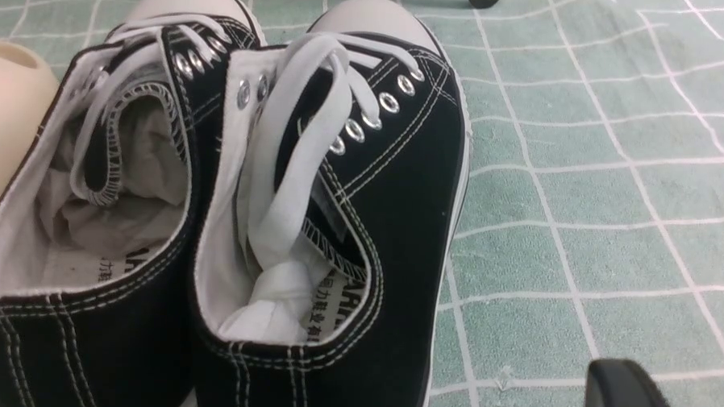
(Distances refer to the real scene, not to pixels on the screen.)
straight-line distance the point at (17,27) to the point at (592,163) ... 398 mm
farther item, the point at (461,280) vs the point at (642,133) ... The point at (642,133)
the point at (571,374)/the point at (592,163) closer to camera ... The point at (571,374)
